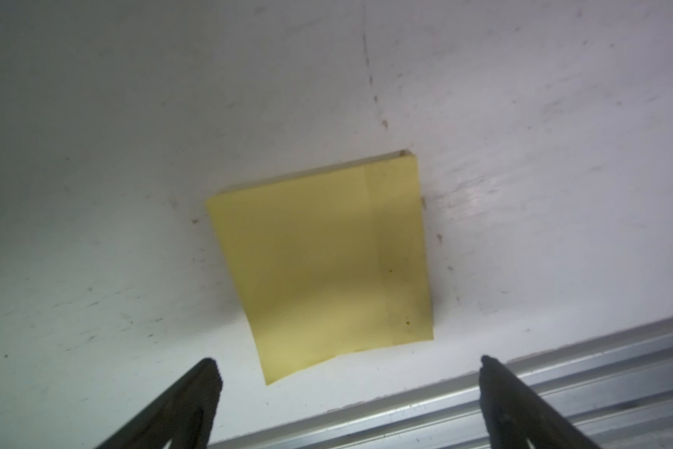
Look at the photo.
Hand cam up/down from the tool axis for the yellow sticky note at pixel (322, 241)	Up.
